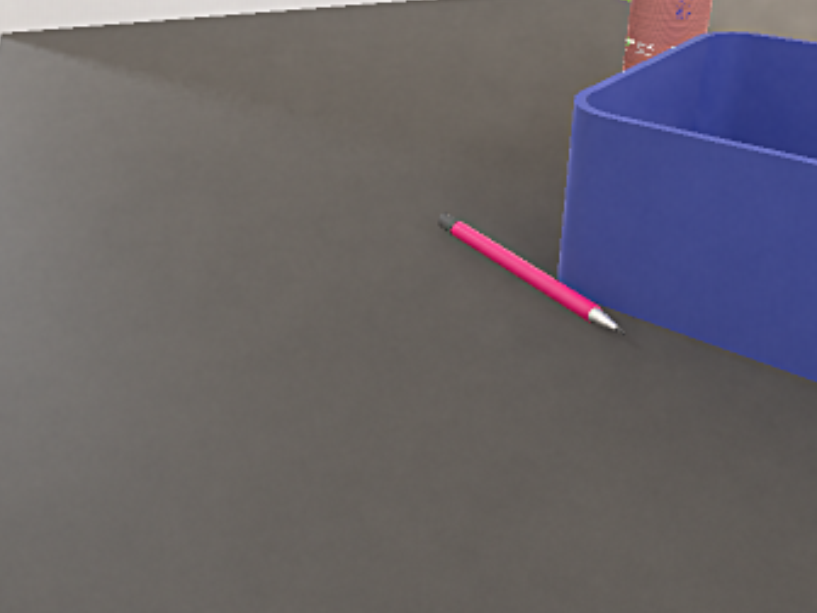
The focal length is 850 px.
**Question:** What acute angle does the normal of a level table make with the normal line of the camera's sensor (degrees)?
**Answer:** 59

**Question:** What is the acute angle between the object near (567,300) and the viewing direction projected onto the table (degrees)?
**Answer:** 32

